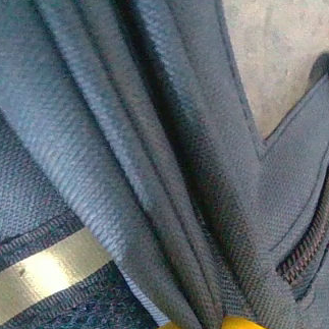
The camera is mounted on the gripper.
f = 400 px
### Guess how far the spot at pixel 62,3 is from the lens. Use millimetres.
70 millimetres

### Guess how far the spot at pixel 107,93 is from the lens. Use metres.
0.072 metres

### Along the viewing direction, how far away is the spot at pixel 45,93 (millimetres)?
69 millimetres

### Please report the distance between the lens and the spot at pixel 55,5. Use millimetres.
70 millimetres

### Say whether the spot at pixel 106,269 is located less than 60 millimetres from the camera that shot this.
no

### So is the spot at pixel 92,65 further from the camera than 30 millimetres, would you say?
yes

